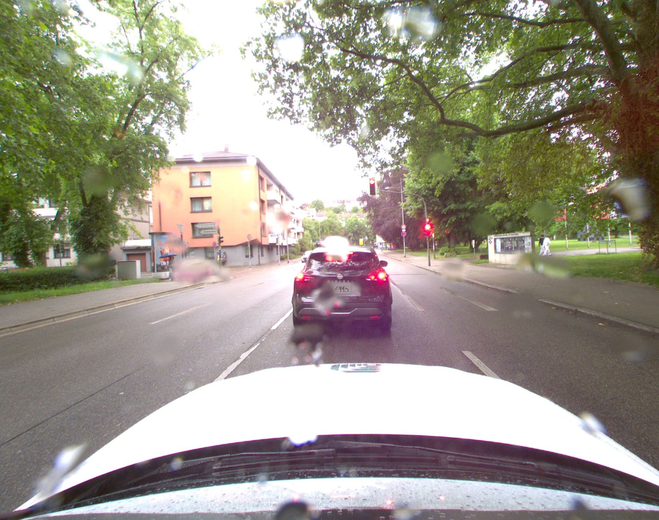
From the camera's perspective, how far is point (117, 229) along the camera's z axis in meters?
17.5

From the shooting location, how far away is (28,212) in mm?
19007

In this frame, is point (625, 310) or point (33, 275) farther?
point (33, 275)

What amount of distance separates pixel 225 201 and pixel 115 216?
17.2 metres

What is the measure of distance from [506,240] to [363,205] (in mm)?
47376

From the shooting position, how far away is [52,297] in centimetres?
1255

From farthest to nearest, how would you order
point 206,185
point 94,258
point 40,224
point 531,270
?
1. point 206,185
2. point 40,224
3. point 94,258
4. point 531,270

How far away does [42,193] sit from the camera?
21.6 m

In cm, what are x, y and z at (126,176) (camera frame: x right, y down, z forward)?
(-960, -394, 1528)

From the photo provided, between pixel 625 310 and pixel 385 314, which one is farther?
pixel 625 310

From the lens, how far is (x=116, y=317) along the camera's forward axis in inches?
350

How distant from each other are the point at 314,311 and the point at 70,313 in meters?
8.17

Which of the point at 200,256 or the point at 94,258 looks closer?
the point at 94,258

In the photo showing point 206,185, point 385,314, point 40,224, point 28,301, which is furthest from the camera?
point 206,185

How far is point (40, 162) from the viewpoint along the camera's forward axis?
808 centimetres

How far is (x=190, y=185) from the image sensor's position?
35.1 metres

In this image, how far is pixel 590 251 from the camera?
24.8 metres

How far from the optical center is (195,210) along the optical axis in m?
35.2

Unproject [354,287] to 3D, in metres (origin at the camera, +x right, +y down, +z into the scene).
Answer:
(0.45, 0.46, 5.25)

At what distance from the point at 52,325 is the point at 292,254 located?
146 feet

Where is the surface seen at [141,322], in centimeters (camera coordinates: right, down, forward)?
(-452, 147, 791)

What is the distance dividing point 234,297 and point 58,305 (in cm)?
532

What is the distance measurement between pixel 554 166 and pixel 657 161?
8703 mm
